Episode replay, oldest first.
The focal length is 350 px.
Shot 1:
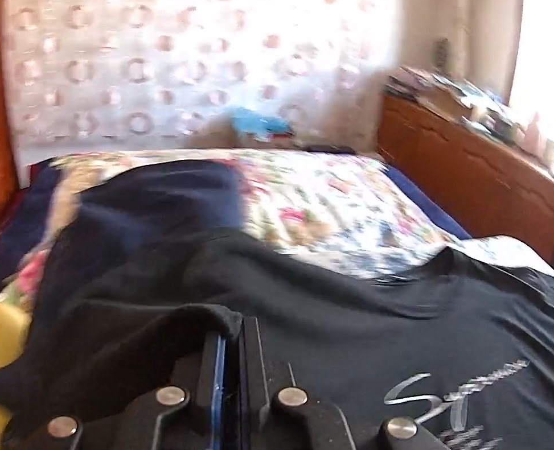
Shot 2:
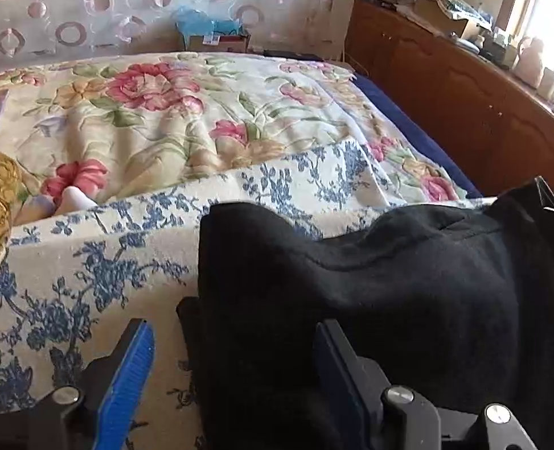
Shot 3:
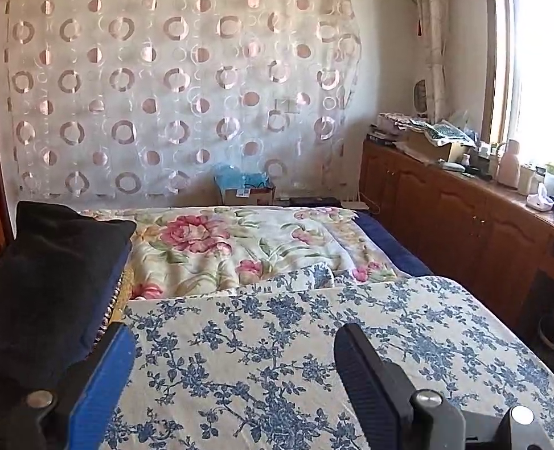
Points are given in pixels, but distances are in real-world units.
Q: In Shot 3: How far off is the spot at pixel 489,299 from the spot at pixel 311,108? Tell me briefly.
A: Approximately 149 cm.
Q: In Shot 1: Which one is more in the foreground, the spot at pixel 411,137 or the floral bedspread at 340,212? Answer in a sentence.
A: That would be the floral bedspread at 340,212.
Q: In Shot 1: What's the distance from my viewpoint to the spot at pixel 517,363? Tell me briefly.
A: Depth: 29 cm.
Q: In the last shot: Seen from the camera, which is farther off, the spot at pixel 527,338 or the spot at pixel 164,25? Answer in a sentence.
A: The spot at pixel 164,25 sits farther back.
